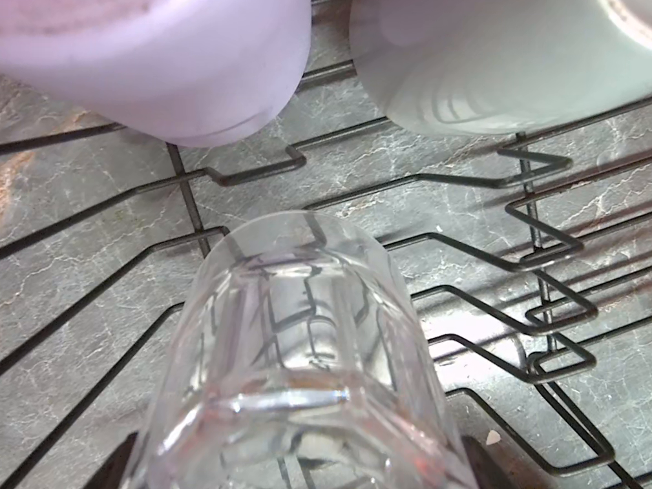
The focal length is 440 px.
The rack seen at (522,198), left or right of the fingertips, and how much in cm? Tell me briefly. Something like 11.7 cm right.
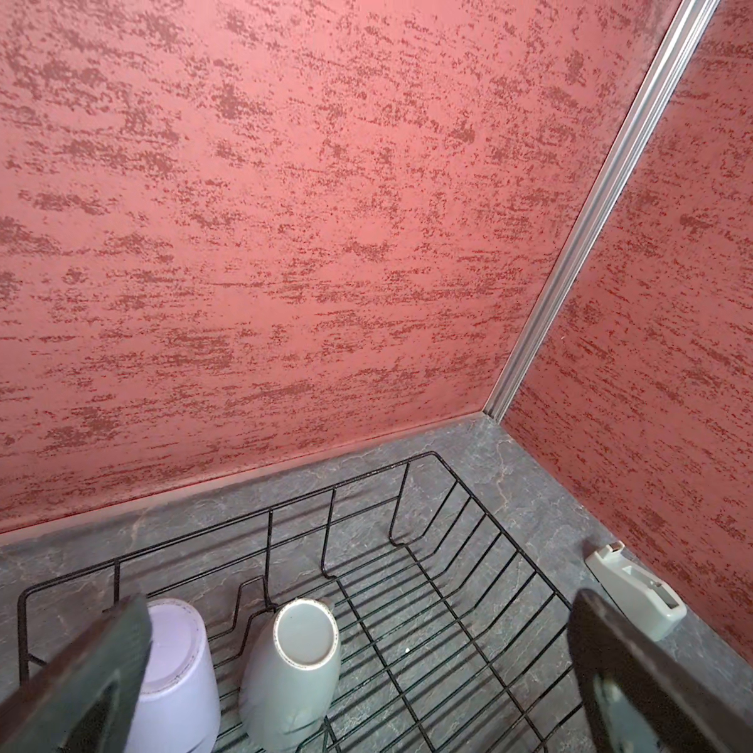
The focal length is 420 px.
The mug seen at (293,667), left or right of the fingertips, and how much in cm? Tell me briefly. Something like 4.8 cm left.
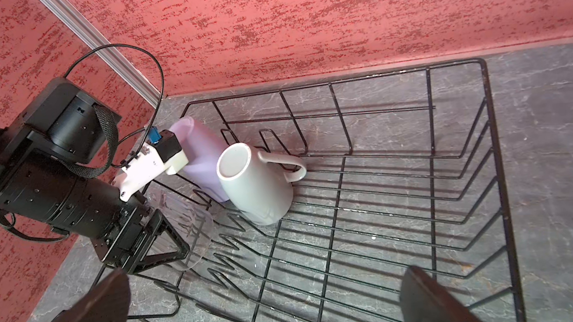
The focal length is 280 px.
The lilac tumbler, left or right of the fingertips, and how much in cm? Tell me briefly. Something like 8.7 cm left.
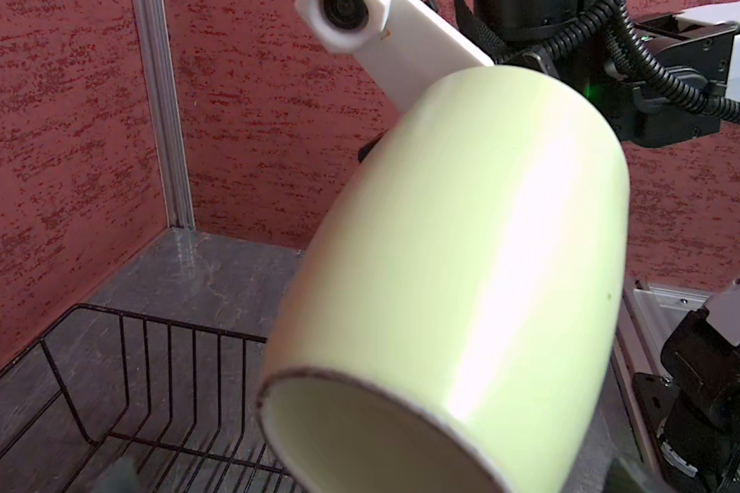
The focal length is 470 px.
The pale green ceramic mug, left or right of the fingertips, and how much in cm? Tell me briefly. Something like 1.2 cm right.
